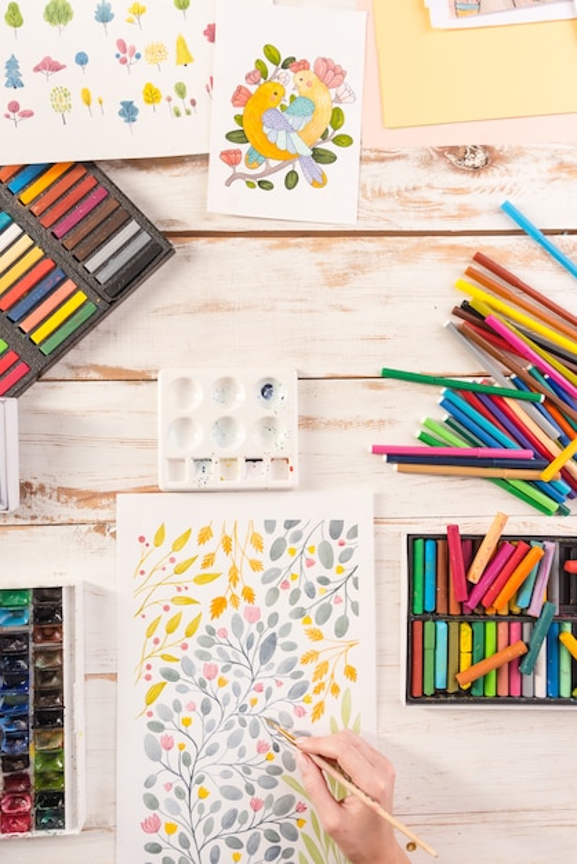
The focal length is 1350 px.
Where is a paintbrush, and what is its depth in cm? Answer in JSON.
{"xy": [355, 790], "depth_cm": 104.7}
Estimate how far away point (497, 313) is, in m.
1.14
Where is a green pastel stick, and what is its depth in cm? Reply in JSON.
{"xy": [418, 576], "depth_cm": 113.5}
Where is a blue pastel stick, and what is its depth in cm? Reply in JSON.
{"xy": [552, 660], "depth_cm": 113.8}
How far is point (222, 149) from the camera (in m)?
1.12
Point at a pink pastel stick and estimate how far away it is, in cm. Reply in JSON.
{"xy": [457, 563], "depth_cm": 112.5}
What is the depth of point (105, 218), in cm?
110.0
